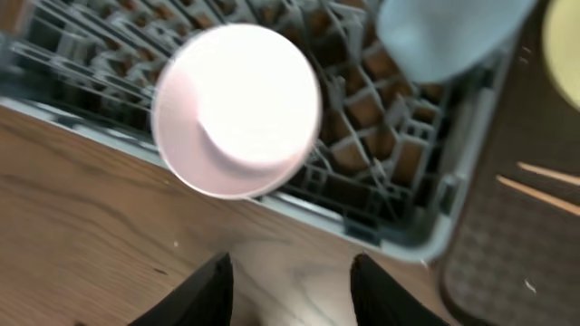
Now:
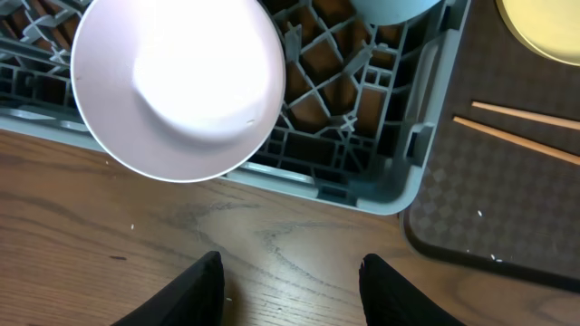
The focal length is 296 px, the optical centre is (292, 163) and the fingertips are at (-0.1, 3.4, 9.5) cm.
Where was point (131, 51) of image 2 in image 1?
[200, 94]
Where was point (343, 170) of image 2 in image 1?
[376, 216]
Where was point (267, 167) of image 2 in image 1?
[302, 202]
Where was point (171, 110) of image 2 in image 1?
[225, 141]
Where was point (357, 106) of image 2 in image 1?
[397, 156]
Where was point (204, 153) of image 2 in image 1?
[244, 177]
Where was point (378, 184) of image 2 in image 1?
[408, 232]
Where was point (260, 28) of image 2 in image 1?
[303, 76]
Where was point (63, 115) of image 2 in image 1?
[142, 137]
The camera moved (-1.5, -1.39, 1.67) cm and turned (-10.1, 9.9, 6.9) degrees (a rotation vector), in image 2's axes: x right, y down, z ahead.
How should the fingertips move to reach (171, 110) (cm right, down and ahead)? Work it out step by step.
In image 1: (225, 141)
Lens distortion: small, but there's too little parallax to triangulate reliably
Estimated depth ≈ 19.6 cm
Right of the camera = (x - centre x) · depth / focal length = (171 - 292) · 19.6 / 296 = -8.0 cm
Down from the camera = (y - centre y) · depth / focal length = (110 - 163) · 19.6 / 296 = -3.5 cm
From the fingertips = (right, down, depth) - fingertips = (-8.0, -3.5, 19.6) - (-0.1, 3.4, 9.5) = (-7.9, -6.9, 10.1) cm
Would closing now pinch that exact spot? no
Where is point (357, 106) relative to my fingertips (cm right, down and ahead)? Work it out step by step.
In image 1: (397, 156)
Lens distortion: small
Without the rotation = (397, 156) rotated by (10.1, -9.9, -6.9) degrees = (339, 95)
Parallax in x = 339 - 357 = -18 px
Pixels from centre = 339 - 292 = 47 px
Depth = (focal length · move right - pixels from centre · move ahead) / parallax = (296 · (-1.5) - 47 · 1.67) / (-18) = (-444 - 78.49) / (-18) = -522.49 / (-18) = 29.0 cm
Right of the camera = (x - centre x) · depth / focal length = (357 - 292) · 29.0 / 296 = 6.4 cm
Down from the camera = (y - centre y) · depth / focal length = (106 - 163) · 29.0 / 296 = -5.6 cm
From the fingertips = (right, down, depth) - fingertips = (6.4, -5.6, 29.0) - (-0.1, 3.4, 9.5) = (6.5, -9.0, 19.5) cm
Would closing now pinch that exact spot? no
